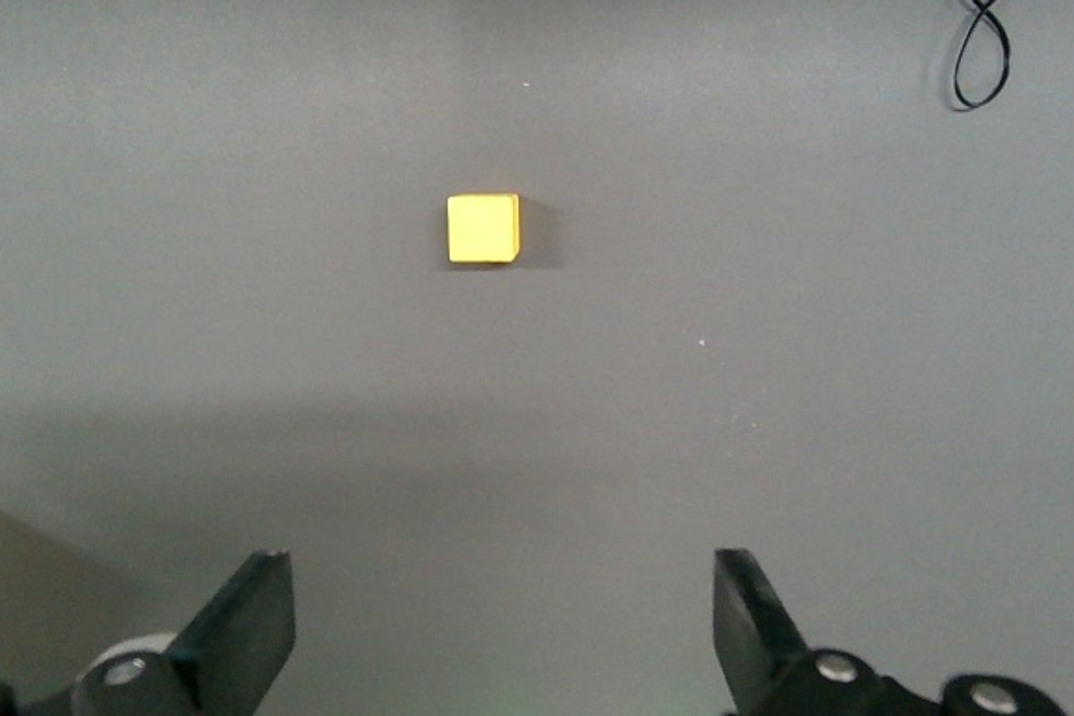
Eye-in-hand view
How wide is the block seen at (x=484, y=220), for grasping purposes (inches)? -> Best guess: 2 inches.
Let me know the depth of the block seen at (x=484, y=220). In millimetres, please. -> 552 millimetres, roughly.
